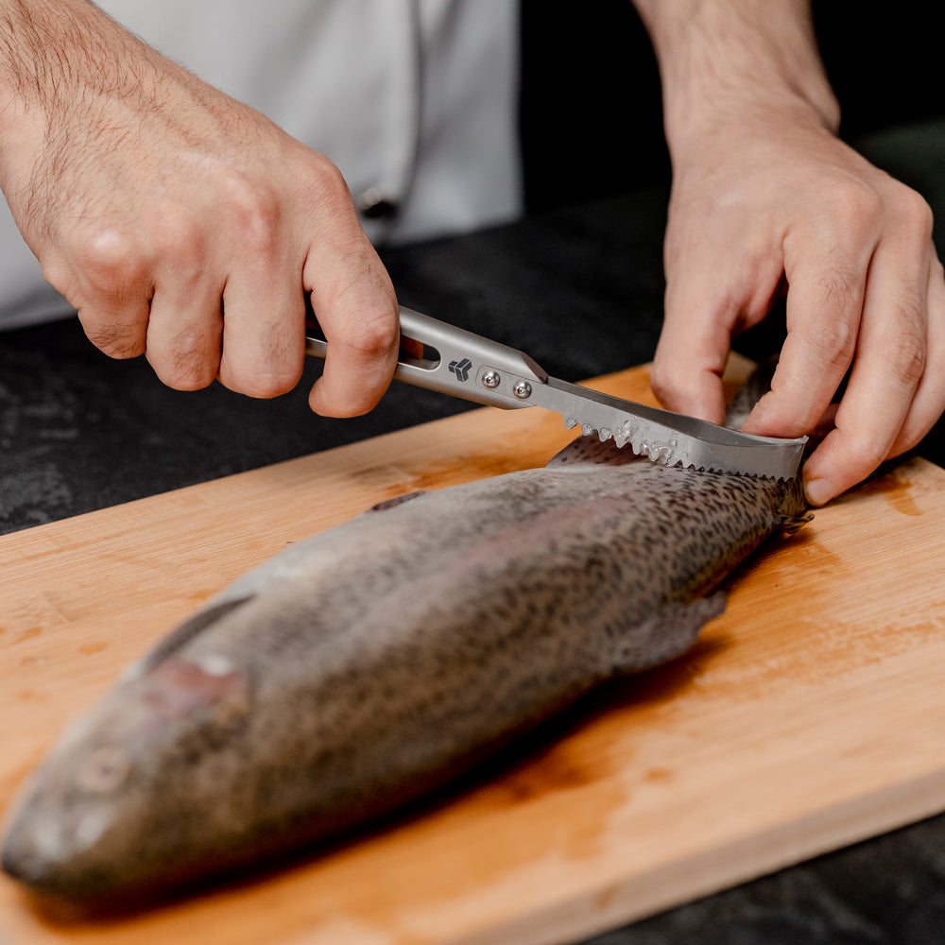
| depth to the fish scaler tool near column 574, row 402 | 39 centimetres |
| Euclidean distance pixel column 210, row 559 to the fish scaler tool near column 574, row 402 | 10 centimetres |
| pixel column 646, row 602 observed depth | 35 centimetres |
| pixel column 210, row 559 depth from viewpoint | 40 centimetres |
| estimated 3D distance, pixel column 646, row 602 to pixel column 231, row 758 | 11 centimetres |
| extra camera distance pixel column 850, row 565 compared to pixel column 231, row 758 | 10 centimetres |
